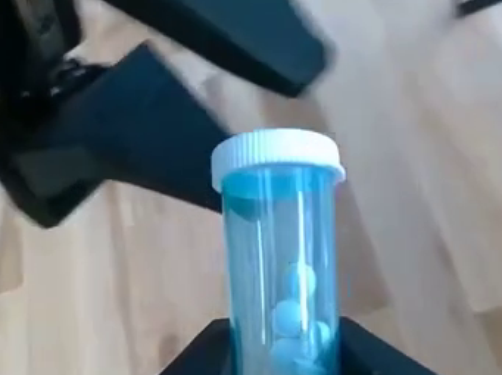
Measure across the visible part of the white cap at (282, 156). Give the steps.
Actual size ≈ 2.6 cm
Edge pixels: (210, 163), (338, 152)
Apparent size = √((338 − 210)² + (163 − 152)²) = 128 px
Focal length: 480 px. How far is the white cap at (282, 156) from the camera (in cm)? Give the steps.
Depth = focal length × actual size / apparent size = 480 × 2.6 / 128 = 9.8 cm
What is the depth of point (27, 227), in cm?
40.5
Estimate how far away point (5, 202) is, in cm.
42.3
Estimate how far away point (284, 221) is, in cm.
9.2
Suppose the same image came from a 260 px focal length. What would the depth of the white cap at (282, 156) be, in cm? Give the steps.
Depth = focal length × actual size / apparent size = 260 × 2.6 / 128 = 5.3 cm
